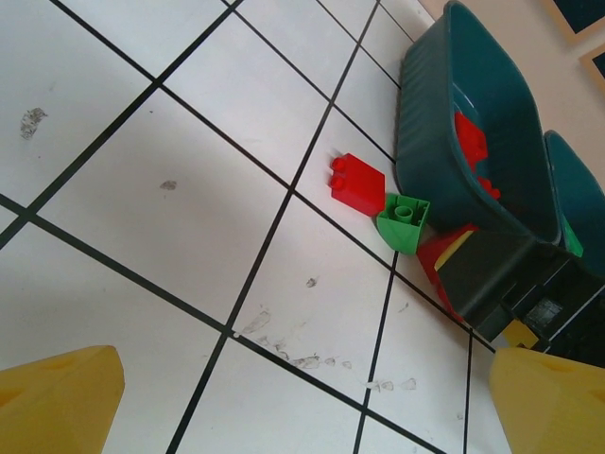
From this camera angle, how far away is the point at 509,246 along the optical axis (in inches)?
8.32

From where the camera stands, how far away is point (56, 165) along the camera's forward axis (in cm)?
16.3

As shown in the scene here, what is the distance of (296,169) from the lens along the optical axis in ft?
0.826

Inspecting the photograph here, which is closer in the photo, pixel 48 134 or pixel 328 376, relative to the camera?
pixel 48 134

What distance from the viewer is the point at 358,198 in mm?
260

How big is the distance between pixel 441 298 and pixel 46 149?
10.94 inches

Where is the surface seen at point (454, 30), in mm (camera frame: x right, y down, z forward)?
(161, -208, 389)

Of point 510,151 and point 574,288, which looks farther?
point 510,151

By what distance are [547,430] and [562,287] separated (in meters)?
0.150

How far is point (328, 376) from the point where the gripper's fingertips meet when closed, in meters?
0.130

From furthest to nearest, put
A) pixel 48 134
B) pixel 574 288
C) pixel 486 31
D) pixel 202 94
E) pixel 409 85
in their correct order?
pixel 486 31 > pixel 409 85 > pixel 202 94 > pixel 574 288 > pixel 48 134

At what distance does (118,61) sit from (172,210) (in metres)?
0.087

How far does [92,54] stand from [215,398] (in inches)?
7.15

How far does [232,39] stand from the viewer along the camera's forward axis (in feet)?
0.836

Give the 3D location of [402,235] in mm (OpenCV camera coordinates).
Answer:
(73, 4, 270)

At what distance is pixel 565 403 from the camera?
69mm

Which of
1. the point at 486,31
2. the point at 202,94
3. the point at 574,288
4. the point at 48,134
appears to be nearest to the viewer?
the point at 48,134

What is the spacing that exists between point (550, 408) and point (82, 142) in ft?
0.644

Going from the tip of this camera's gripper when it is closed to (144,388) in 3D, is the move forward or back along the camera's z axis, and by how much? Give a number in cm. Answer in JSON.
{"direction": "forward", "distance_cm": 6.2}

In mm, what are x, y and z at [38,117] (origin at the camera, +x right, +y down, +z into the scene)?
(-117, -50, 165)

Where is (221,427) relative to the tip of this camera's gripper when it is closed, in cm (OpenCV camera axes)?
(-3.7, 5.6, 7.5)

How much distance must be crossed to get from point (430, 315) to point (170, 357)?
0.653 ft

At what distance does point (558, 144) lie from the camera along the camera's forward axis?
1.438 feet

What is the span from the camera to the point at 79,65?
18.4 cm

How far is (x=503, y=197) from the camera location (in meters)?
0.389

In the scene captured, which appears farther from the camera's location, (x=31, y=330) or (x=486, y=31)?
(x=486, y=31)

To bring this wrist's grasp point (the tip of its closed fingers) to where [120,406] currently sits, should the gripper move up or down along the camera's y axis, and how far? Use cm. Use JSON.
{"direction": "down", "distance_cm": 3.7}
